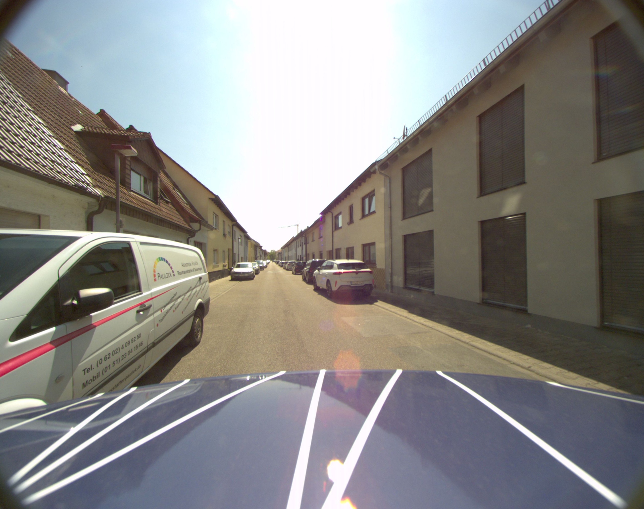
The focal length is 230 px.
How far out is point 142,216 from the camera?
7.25 m

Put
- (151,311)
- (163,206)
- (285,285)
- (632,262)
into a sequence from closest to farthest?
1. (151,311)
2. (632,262)
3. (163,206)
4. (285,285)

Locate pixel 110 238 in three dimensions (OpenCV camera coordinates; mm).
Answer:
(-5965, -525, 6347)

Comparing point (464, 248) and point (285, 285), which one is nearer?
point (464, 248)

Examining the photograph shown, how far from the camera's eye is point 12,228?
13.3ft

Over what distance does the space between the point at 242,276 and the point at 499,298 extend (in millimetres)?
16529

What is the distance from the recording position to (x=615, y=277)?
3.74 m

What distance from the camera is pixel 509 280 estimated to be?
5454 millimetres

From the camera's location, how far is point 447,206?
7.09 meters

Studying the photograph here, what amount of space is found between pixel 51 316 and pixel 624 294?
23.1 feet

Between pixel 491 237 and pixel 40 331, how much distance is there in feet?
24.7

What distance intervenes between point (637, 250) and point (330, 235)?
1835cm

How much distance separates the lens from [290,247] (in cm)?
6909

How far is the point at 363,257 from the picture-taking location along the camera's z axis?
1397 cm

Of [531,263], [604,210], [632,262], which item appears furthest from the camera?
[531,263]

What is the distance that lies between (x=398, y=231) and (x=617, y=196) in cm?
638

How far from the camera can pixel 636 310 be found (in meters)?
3.56

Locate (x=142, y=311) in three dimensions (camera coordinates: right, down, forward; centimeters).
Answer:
(-201, 61, 252)

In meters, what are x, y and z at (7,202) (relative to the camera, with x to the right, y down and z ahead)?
(-5.35, -0.92, 3.83)

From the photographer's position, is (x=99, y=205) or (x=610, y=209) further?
(x=99, y=205)

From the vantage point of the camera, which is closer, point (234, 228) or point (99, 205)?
point (99, 205)

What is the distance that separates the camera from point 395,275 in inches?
400

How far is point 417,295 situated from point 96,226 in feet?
33.1
